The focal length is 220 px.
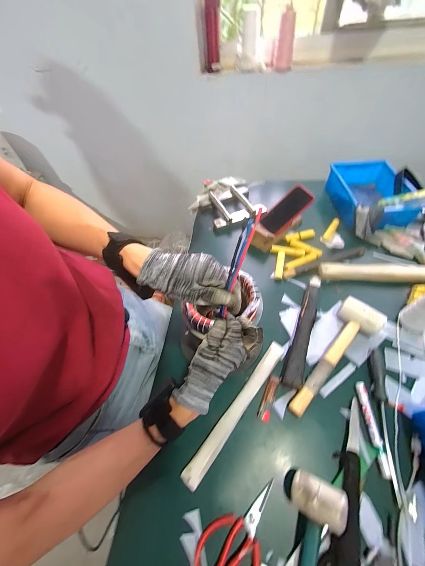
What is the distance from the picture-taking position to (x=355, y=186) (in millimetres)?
841

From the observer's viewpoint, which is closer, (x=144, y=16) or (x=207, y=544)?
(x=207, y=544)

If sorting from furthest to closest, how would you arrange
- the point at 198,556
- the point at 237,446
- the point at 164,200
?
the point at 164,200 > the point at 237,446 > the point at 198,556

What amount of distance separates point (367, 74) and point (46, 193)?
4.272ft

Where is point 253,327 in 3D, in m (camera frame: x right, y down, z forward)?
(0.063, 0.069, 0.333)

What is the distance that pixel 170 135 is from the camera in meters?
1.273

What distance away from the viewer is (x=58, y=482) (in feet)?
0.793

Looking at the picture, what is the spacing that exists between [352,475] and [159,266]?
0.459 meters

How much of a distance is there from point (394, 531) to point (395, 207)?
0.720 m

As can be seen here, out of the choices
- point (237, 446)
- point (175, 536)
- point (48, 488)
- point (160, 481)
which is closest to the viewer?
point (48, 488)

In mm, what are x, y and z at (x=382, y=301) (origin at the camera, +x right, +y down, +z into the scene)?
(447, 49, 568)

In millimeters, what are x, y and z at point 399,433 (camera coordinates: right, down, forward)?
(340, 274, 393)

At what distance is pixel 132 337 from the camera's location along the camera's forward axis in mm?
379

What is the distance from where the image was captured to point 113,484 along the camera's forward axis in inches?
9.44

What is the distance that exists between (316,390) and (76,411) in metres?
0.411

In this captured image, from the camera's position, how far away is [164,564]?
0.410 meters

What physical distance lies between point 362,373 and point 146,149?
1.514 metres

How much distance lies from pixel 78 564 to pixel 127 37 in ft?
6.781

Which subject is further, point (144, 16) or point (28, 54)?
point (28, 54)

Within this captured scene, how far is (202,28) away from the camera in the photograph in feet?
2.732

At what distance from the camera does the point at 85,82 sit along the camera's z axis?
1044mm

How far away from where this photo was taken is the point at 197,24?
83.1cm

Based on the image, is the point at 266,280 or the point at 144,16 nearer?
the point at 266,280
